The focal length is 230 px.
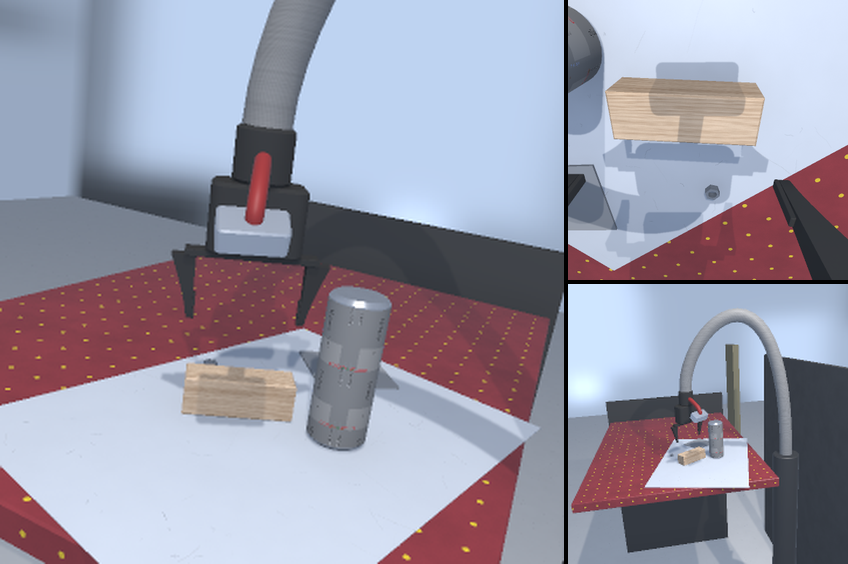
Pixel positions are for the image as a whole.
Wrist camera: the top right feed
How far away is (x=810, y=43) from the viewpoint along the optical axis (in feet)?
0.519

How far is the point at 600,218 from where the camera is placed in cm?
24.6

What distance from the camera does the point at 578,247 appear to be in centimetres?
27.8

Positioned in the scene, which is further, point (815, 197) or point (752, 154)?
point (815, 197)

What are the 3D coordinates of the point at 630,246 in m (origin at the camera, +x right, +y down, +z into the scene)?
(-0.096, 0.131, 0.275)

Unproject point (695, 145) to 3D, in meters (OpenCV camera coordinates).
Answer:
(-0.011, 0.005, 0.200)

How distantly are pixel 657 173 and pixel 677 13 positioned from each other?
0.452ft

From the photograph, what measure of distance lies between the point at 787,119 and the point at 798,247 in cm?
17.2

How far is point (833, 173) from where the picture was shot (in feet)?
0.707

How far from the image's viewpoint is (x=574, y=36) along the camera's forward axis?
126 millimetres

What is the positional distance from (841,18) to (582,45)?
163mm

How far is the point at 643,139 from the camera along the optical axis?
156 mm

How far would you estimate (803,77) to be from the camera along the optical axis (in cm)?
17.0

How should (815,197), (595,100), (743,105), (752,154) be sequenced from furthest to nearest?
(815,197), (752,154), (595,100), (743,105)

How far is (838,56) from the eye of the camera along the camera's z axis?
0.533 ft

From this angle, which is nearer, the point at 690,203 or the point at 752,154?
the point at 752,154

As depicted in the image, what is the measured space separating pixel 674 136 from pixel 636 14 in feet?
0.278
